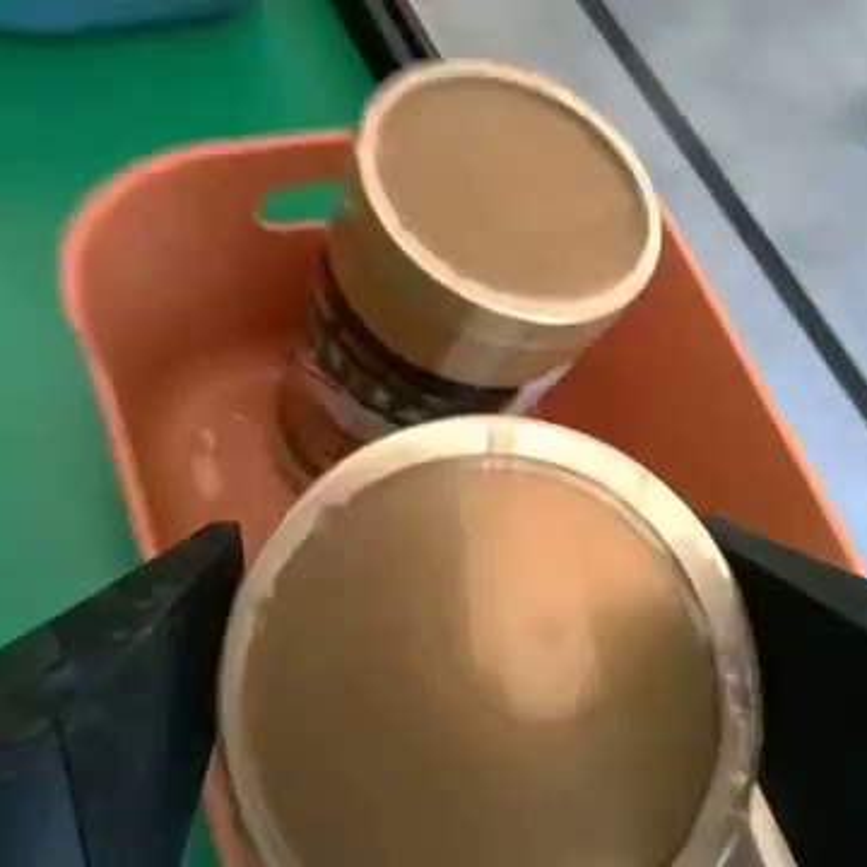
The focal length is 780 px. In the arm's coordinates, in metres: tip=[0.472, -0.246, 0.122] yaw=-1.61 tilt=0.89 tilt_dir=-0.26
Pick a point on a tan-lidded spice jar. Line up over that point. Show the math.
Tan-lidded spice jar: pixel (480, 632)
Spot straight below the gripper: (456, 567)
Gap right in the image ≈ -0.006 m (as if seen from straight overhead; perspective puts the point's pixel right of the landing spot)
Gap up in the image ≈ -0.015 m
Image right, in the arm's axes = (cos(yaw), sin(yaw)) = (cos(-1.61), sin(-1.61)) = (-0.039, -0.999)
Image up, in the arm's axes = (-sin(yaw), cos(yaw)) = (0.999, -0.039)
Move = gap right * image right + gap up * image up = -0.006 * (-0.039, -0.999) + (-0.015) * (0.999, -0.039) = (-0.015, 0.007) m
New position = tip + move = (0.472, -0.246) + (-0.015, 0.007) = (0.457, -0.239) m
Length of the move = sqrt((-0.015)^2 + 0.007^2) = 0.017 m
Already lined up (within 0.02 m)? 0.017 < 0.02, so yes
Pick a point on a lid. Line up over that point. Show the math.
Lid: pixel (338, 600)
Spot straight below the gripper: (456, 567)
Gap right in the image ≈ -0.021 m
Gap up in the image ≈ -0.012 m
Image right, in the arm's axes = (cos(yaw), sin(yaw)) = (cos(-1.61), sin(-1.61)) = (-0.039, -0.999)
Image up, in the arm's axes = (-sin(yaw), cos(yaw)) = (0.999, -0.039)
Move = gap right * image right + gap up * image up = -0.021 * (-0.039, -0.999) + (-0.012) * (0.999, -0.039) = (-0.011, 0.021) m
New position = tip + move = (0.472, -0.246) + (-0.011, 0.021) = (0.461, -0.225) m
Length of the move = sqrt((-0.011)^2 + 0.021^2) = 0.024 m
Already lined up (within 0.02 m)? 0.024 >= 0.02, so no
